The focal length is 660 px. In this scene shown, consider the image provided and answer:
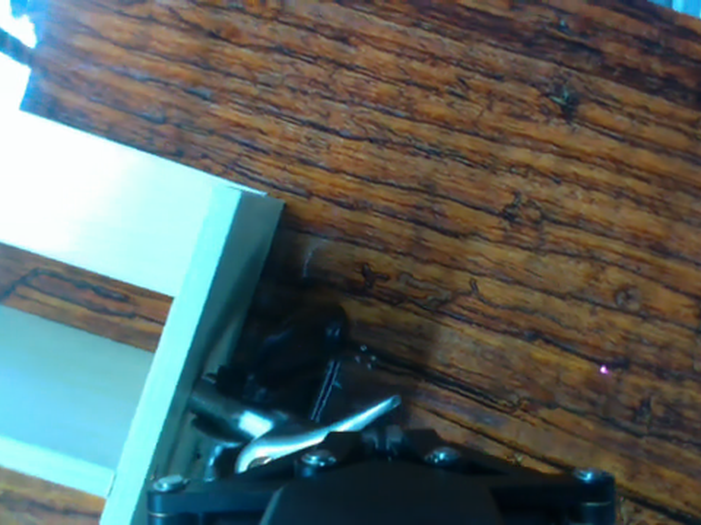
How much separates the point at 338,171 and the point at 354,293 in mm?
81

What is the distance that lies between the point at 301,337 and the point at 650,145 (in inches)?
10.41

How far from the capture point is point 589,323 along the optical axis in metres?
0.434

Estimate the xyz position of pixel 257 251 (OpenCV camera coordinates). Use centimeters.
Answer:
(-5.2, -0.6, 37.9)

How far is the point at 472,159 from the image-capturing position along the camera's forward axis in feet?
1.400

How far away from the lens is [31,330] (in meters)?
0.406

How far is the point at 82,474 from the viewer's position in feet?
0.874

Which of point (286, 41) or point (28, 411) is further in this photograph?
point (286, 41)

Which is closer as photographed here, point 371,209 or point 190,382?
point 190,382

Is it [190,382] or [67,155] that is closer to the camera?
[190,382]

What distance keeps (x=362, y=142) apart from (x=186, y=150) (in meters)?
0.112

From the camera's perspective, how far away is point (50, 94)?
42.6cm

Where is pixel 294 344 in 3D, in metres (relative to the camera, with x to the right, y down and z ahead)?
(-0.028, 0.042, 0.338)

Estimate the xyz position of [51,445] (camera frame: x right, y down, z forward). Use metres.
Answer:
(-0.117, 0.072, 0.271)

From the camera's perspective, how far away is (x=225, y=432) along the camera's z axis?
11.88 inches

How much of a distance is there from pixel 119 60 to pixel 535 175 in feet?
0.902

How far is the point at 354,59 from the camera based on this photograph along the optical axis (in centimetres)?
42.3

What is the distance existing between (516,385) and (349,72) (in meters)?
0.234

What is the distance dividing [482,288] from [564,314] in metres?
0.058

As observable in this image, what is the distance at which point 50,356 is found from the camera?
1.221ft

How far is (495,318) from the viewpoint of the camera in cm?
43.4
